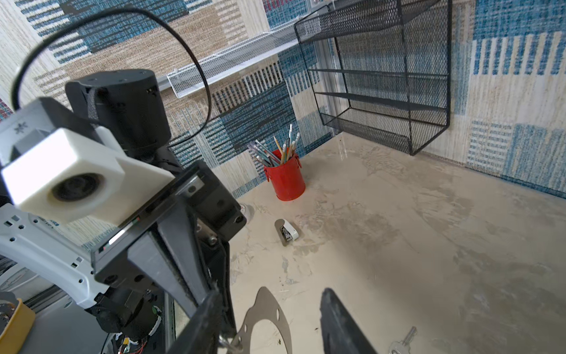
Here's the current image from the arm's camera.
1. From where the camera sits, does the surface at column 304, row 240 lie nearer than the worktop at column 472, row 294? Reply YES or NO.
NO
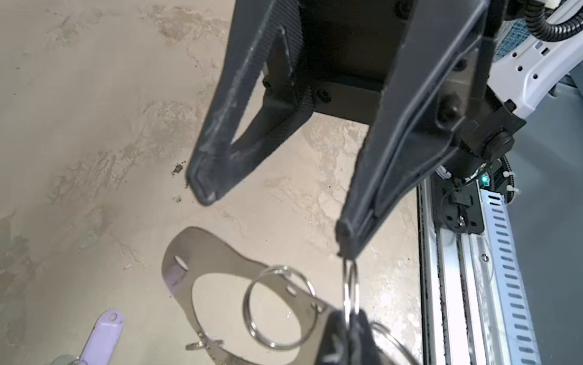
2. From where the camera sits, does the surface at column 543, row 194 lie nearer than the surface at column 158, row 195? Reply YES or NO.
NO
